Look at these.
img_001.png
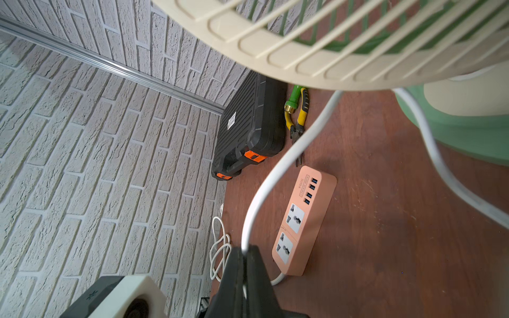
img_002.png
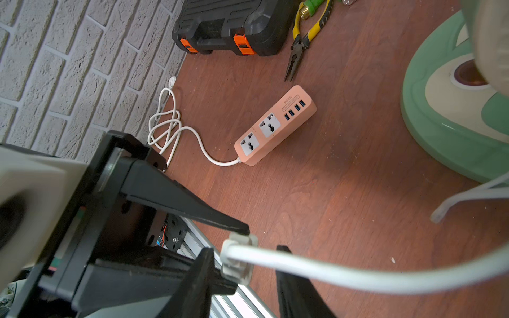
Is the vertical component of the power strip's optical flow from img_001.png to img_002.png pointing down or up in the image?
Up.
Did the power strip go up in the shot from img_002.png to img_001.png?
No.
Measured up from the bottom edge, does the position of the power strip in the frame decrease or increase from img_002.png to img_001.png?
Decrease.
